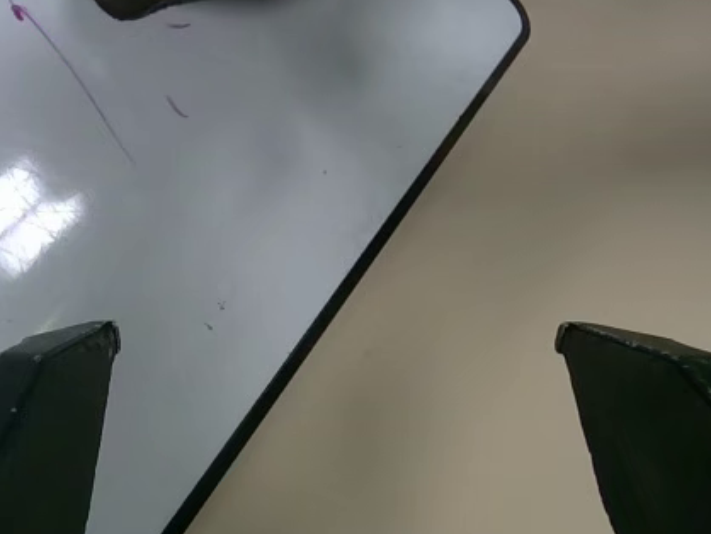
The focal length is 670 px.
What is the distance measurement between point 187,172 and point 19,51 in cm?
5.4

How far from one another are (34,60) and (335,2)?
0.111m

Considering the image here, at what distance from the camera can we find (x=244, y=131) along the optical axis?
8.06 inches

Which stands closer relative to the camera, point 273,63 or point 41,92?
point 41,92

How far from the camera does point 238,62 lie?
210 mm

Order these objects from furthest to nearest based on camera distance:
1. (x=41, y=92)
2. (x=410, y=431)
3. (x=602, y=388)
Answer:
(x=410, y=431) → (x=41, y=92) → (x=602, y=388)

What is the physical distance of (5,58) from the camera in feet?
0.545

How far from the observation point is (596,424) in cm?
9.7

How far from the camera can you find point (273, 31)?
0.724 ft

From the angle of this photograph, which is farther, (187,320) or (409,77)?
(409,77)

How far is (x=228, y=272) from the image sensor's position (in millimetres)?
189

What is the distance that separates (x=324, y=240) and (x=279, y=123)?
40mm

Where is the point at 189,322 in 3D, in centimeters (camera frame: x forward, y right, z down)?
(17.8, -4.5, 1.5)

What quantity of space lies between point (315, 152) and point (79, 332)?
0.140 meters

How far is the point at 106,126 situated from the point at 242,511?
0.111 metres

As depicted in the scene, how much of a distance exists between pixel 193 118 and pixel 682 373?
0.154 m

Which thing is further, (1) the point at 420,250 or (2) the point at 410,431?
(1) the point at 420,250

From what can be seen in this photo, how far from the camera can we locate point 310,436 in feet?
0.631

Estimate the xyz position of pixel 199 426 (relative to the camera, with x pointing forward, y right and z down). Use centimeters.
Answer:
(17.2, -4.1, 4.2)

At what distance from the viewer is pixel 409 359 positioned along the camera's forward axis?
0.212 m

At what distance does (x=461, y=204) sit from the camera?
0.821 feet

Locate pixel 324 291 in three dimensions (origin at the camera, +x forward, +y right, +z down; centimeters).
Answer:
(20.7, -1.0, 0.8)

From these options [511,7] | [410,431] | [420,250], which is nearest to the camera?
[410,431]
